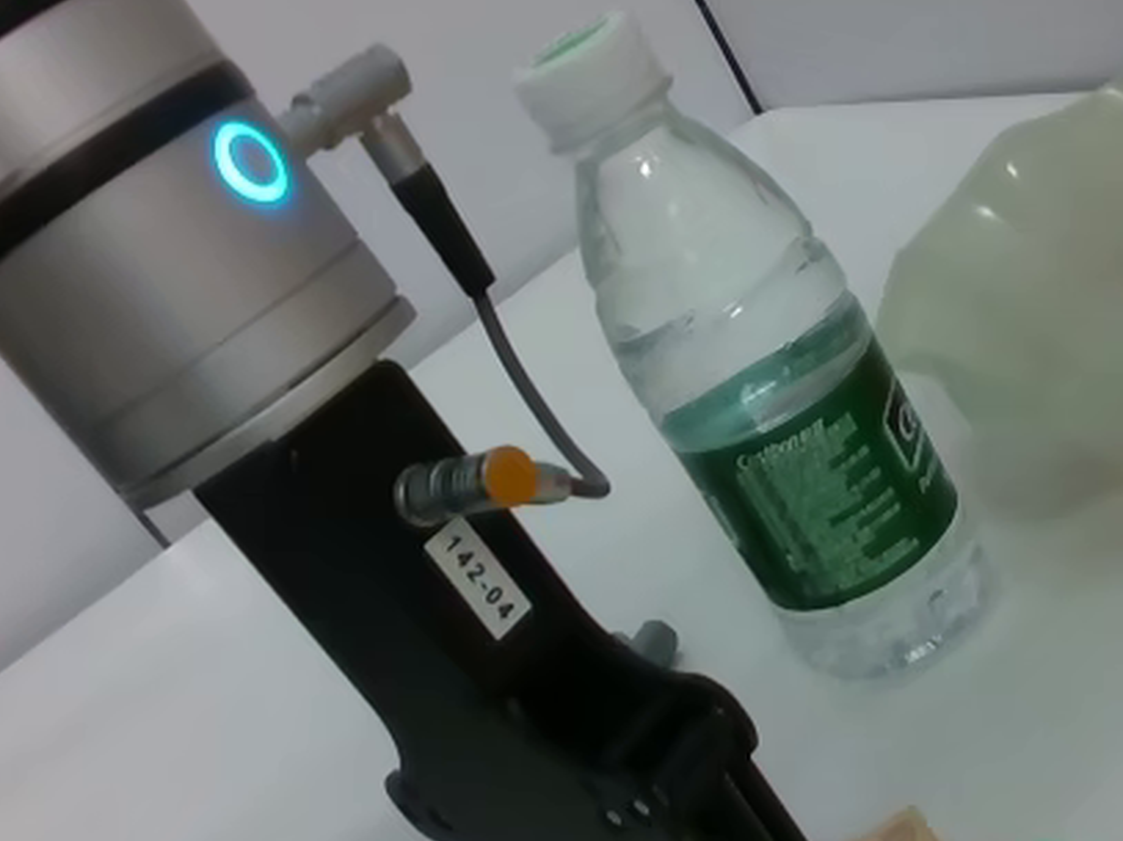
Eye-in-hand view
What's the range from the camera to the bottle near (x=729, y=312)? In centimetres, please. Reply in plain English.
From the lens, the bottle near (x=729, y=312) is about 39.5 centimetres away.
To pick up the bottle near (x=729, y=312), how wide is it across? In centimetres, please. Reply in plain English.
The estimated width of the bottle near (x=729, y=312) is 5.8 centimetres.
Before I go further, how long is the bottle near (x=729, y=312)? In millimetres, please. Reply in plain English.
Judging from the image, the bottle near (x=729, y=312) is about 179 millimetres long.
